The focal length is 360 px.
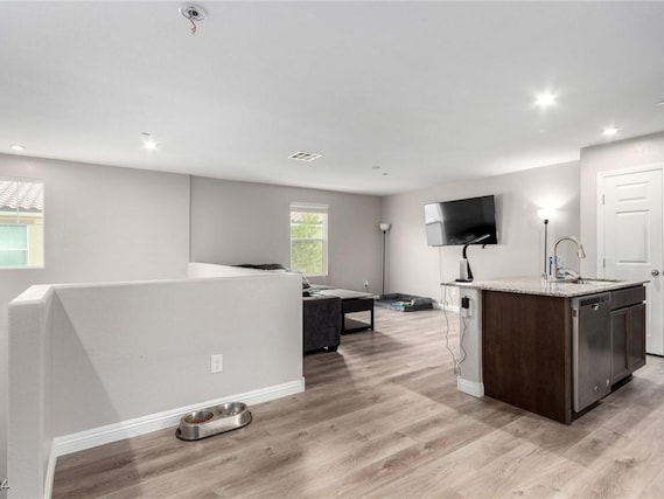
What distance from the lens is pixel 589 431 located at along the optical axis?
249 cm

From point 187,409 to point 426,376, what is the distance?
215 cm

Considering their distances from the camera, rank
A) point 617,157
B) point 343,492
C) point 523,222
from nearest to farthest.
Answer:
point 343,492
point 617,157
point 523,222

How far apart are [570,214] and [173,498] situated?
587cm

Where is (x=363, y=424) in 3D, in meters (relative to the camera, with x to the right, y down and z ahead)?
(0.22, 1.22, 2.55)

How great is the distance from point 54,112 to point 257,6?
8.39 ft

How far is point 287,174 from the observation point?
20.1ft

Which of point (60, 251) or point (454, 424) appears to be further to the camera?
point (60, 251)

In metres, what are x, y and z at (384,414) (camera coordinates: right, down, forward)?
(0.38, 1.22, 2.72)

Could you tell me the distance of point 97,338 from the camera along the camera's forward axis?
2.24m

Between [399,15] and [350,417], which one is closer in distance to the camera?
[399,15]

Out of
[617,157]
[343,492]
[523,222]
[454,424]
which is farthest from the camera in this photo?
[523,222]

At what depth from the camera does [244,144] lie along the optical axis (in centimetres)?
436

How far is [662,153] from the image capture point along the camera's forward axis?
4140mm

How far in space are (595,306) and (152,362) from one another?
321 centimetres

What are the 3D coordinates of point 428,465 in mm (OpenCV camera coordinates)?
(542, 1216, 2079)

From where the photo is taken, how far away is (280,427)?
2498 millimetres

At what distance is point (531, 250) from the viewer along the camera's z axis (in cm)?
589

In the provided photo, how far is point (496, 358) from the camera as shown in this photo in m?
2.98

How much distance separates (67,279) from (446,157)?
5606 millimetres

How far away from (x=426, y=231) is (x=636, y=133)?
148 inches

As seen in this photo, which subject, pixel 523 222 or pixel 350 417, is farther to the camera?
pixel 523 222

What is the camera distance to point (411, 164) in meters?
5.49
